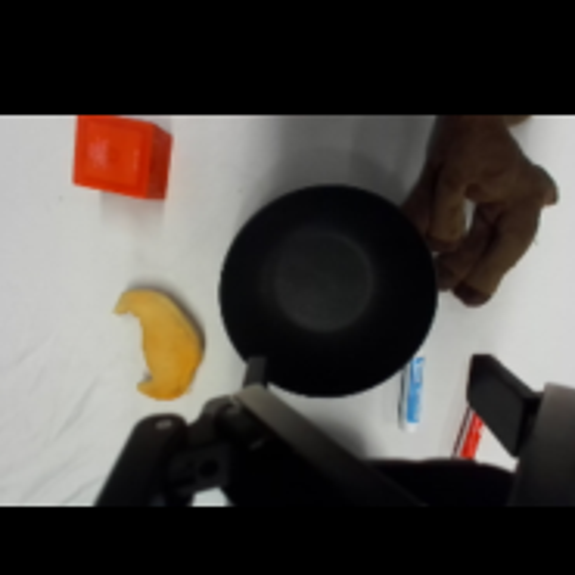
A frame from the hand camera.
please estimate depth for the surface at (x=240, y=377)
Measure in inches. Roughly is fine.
Roughly 15 in.
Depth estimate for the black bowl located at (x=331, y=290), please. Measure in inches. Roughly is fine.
Roughly 14 in.
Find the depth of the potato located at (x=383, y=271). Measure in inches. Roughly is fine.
No potato visible.
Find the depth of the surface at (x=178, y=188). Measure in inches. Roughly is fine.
Roughly 14 in.
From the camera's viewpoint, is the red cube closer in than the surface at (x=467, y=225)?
Yes.
